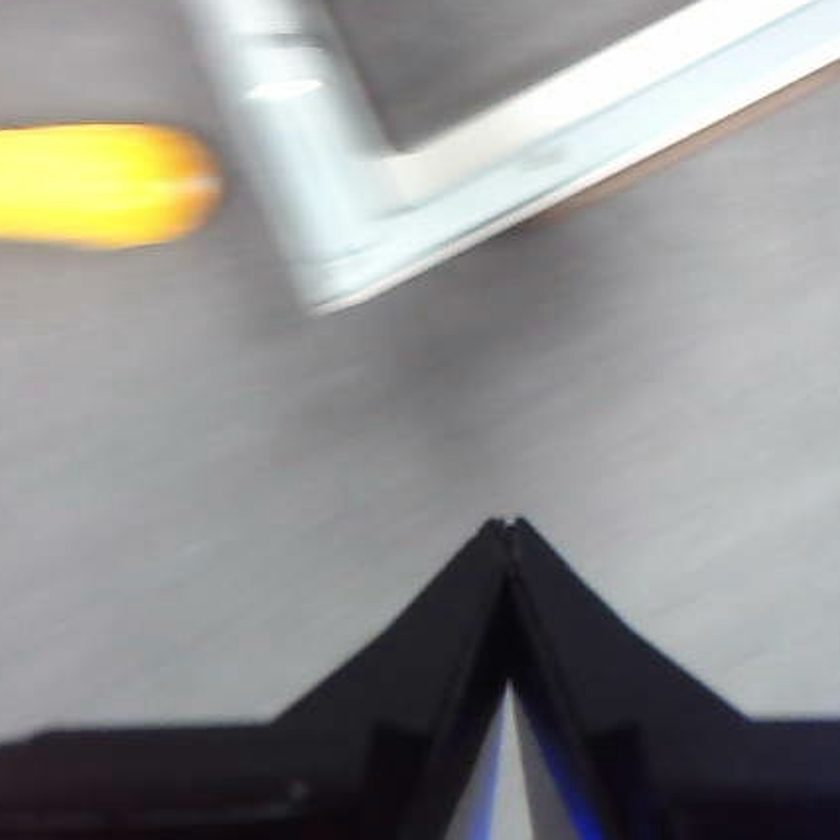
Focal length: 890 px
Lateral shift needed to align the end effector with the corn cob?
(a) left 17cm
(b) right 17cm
(a) left 17cm
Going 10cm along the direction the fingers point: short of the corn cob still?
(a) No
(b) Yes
(b) Yes
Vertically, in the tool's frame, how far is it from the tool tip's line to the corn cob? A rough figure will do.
Up 2cm.
